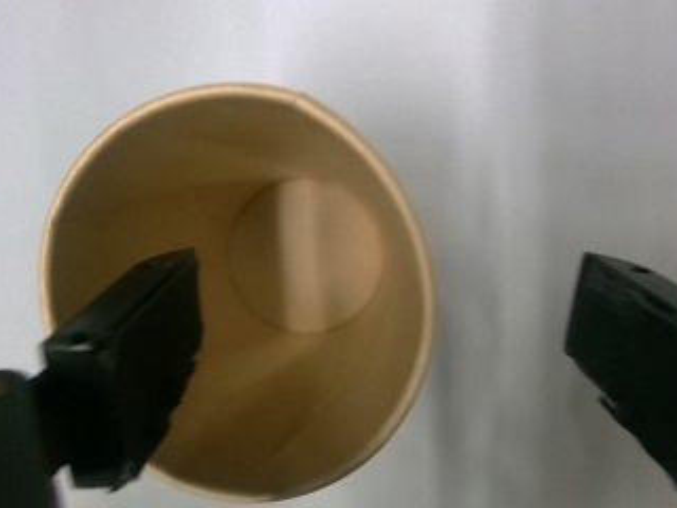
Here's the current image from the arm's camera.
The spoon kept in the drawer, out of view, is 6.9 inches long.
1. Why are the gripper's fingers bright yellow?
They aren't yellow; the gripper's fingers are black.
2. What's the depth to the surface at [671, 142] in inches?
It's about 5.7 inches away.
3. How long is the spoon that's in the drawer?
6.9 inches
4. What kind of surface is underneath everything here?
It is a plain, pale whitish-grey surface.
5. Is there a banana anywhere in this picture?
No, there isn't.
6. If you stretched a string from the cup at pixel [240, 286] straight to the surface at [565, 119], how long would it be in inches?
It comes to 4.8 inches.
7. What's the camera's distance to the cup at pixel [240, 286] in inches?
Roughly 6.3 inches.
